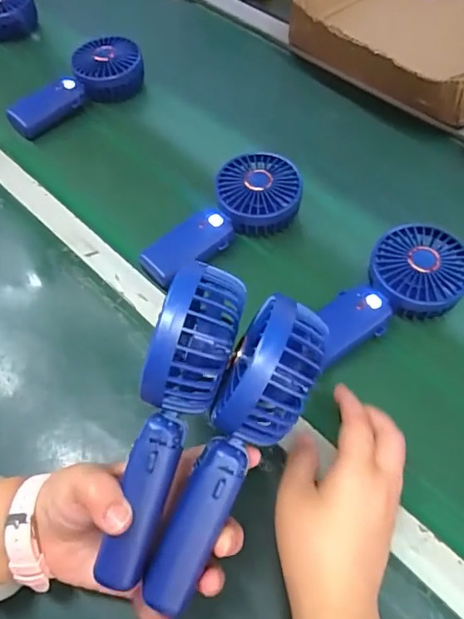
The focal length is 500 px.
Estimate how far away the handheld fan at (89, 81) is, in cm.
62.5
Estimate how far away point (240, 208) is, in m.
0.480
